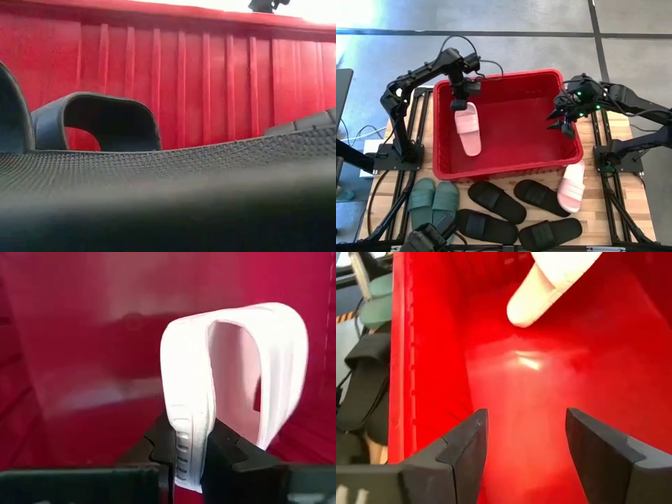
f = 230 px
**For the log: distance between the strap at column 188, row 441 and the spot at pixel column 323, row 475? (Unit: mm) Leave out the unit.**
51

**Estimate the distance between the camera and the strap at column 188, row 441. (Unit: mm) Leave out the unit.**
83

**i need the depth for the spot at pixel column 174, row 406
(Unit: mm) Leave out the unit.**
85

**What's the depth of the spot at pixel column 209, row 436 in this frame? (Unit: mm) Leave out the unit.**
77

**How far does the camera sit from the spot at pixel column 200, row 420? (Unit: mm) Leave out the unit.**
82

**distance from camera to the spot at pixel column 212, row 437? (Unit: mm) Leave out the unit.**
75

**Estimate the real-world distance between the spot at pixel column 212, row 437 and the spot at pixel column 209, row 436. (Unit: mm) Leave out the unit.**
2

**need distance the spot at pixel column 200, row 420 to the spot at pixel column 196, row 401
(Unit: mm) Leave out the unit.**
7

